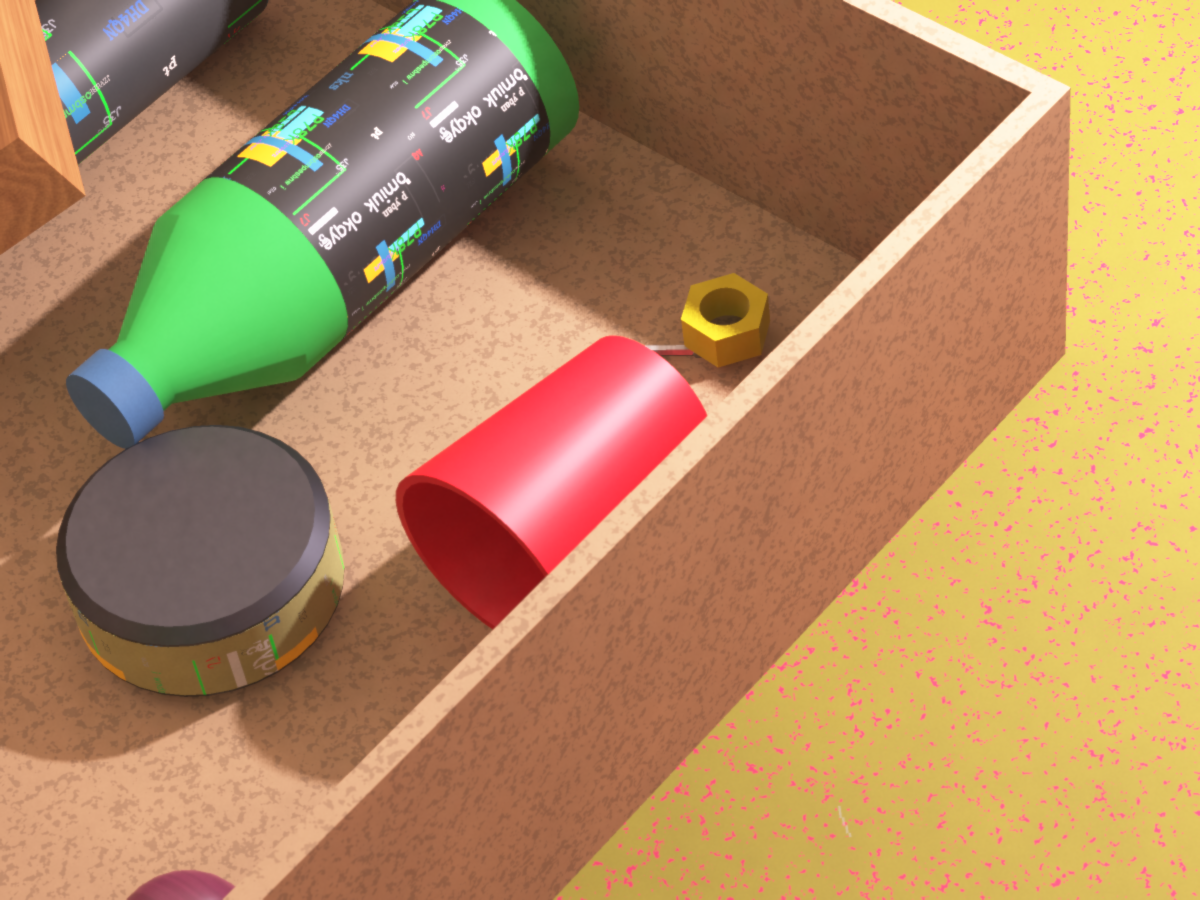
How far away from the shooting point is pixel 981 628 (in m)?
0.958

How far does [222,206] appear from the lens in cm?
99.7

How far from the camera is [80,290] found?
3.546 ft

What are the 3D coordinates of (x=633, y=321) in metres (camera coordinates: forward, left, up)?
(1.047, -0.011, 0.043)

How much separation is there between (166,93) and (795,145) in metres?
0.245

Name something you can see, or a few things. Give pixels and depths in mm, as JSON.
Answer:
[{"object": "nut", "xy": [724, 303], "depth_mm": 1035}, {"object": "cup", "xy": [544, 473], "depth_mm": 926}]

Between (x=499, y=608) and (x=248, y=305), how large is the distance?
0.124 metres

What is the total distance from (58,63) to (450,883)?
366mm

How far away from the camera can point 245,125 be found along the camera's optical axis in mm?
1124

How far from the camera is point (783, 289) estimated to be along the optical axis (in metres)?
1.049

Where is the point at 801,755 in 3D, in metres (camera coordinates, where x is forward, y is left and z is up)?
(0.936, -0.060, -0.090)

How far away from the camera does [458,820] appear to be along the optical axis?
0.844 m

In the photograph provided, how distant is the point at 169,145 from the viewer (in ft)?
3.679

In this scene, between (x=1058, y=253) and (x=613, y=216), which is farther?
(x=613, y=216)

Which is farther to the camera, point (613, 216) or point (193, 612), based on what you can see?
point (613, 216)

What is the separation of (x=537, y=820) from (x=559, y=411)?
13.0cm

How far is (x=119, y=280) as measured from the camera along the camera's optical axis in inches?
42.60

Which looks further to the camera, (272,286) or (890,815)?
(272,286)
